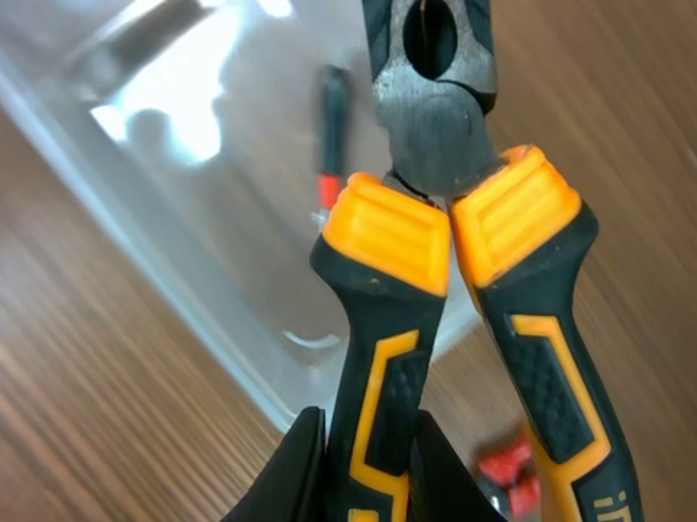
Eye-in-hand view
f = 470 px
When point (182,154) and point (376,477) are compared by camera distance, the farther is point (182,154).
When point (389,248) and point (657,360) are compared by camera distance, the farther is point (657,360).
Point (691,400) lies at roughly 368mm from the camera.
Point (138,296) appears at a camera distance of 345mm.
